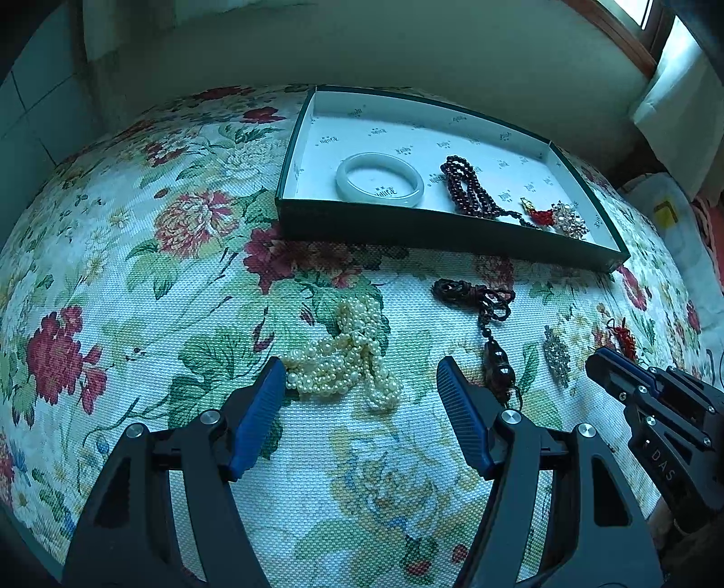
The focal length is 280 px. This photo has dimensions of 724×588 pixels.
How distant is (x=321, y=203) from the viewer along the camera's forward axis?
0.14m

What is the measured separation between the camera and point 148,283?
14.1cm

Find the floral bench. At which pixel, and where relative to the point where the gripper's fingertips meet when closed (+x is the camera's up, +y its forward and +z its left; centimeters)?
[136,281], offset (4.2, 1.0, 14.9)

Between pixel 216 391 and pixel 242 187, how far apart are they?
0.496 feet

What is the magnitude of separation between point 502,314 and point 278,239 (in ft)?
0.51

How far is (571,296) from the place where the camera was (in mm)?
186

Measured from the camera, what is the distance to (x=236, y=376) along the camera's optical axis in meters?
0.12

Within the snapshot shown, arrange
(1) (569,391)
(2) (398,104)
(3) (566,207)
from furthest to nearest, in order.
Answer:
1. (2) (398,104)
2. (3) (566,207)
3. (1) (569,391)

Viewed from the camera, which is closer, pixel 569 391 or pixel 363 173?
pixel 569 391

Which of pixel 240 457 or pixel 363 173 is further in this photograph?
pixel 363 173

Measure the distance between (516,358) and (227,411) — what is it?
6.25 inches

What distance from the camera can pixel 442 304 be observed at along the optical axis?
0.16 meters

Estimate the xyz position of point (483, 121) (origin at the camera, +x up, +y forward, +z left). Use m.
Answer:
(0.215, 0.279, -0.154)

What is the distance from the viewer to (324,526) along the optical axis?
0.09 metres

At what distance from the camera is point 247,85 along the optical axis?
14.34 inches

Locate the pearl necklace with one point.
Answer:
(344, 358)

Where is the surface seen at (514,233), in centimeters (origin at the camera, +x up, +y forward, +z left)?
(4.0, 16.5, -10.3)

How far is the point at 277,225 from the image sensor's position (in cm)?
17.8

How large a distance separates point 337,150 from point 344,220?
0.12m
